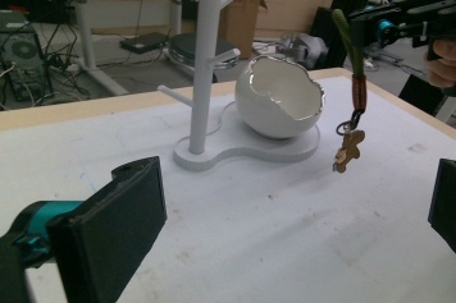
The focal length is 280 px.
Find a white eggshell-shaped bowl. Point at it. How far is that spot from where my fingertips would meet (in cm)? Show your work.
Where the fingertips would meet: at (292, 171), depth ≈ 11.4 cm
White eggshell-shaped bowl: at (273, 118), depth ≈ 38.0 cm
Forward = object depth - fingertip depth = 38.0 - 11.4 = 26.6 cm
Right of the fingertips ≈ -0.4 cm
Down from the fingertips ≈ -5.6 cm
Total distance = √(forward² + right² + down²) = √(26.6² + (-0.4)² + (-5.6)²) = 27.2 cm
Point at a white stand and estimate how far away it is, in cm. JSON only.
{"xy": [236, 141], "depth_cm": 40.7}
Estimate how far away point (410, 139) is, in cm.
56.7
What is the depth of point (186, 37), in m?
1.308
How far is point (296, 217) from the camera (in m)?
0.336
